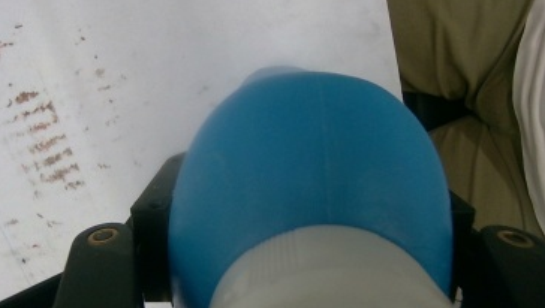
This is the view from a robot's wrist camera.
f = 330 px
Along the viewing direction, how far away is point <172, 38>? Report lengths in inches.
About 8 inches
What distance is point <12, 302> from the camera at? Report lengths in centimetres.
About 6 centimetres
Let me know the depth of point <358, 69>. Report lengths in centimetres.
About 21 centimetres
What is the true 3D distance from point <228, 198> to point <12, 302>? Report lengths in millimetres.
About 50 millimetres
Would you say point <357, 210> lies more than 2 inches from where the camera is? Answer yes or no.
Yes
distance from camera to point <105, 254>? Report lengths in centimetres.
About 7 centimetres
